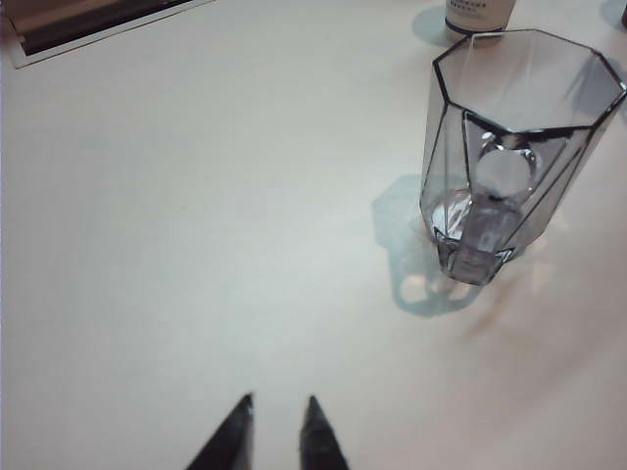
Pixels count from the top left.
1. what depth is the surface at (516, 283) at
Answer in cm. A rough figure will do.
25 centimetres
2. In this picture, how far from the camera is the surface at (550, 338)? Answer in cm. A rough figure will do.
23 centimetres
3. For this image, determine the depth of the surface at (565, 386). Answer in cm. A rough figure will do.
21 centimetres
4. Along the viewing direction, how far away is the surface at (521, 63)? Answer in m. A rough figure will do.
0.22 metres
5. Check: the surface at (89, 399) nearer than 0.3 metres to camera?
yep
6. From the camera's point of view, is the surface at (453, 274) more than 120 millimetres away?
yep
